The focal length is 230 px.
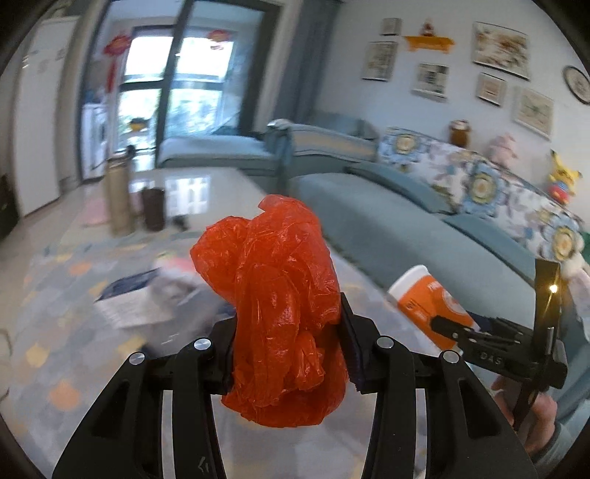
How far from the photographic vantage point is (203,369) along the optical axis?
0.06 meters

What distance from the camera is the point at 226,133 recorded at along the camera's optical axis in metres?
2.25

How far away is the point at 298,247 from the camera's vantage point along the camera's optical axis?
0.09 m

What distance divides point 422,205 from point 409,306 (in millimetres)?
908

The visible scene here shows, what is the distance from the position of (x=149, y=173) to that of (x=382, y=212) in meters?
1.02

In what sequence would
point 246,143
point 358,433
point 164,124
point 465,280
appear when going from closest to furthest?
point 358,433
point 465,280
point 246,143
point 164,124

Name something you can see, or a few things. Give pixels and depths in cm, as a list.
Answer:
- tall cylinder (118,195): 37.6 cm
- crumpled red plastic bag (280,306): 7.8 cm
- brown cup (153,208): 45.3 cm

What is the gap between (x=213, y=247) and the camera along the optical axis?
0.364 ft

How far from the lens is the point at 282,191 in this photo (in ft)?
4.37

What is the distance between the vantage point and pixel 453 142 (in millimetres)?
1098

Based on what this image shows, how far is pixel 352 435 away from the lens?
7.58 inches

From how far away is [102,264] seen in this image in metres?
0.33

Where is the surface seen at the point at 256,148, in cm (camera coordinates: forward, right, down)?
(145.5, -26.9, -66.0)

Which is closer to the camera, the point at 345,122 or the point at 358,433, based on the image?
the point at 358,433

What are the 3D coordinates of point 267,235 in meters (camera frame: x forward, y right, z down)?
(0.093, -0.012, -0.003)

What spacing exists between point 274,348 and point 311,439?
21.8 centimetres

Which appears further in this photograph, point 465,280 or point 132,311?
point 465,280

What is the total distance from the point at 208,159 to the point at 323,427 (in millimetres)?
1245
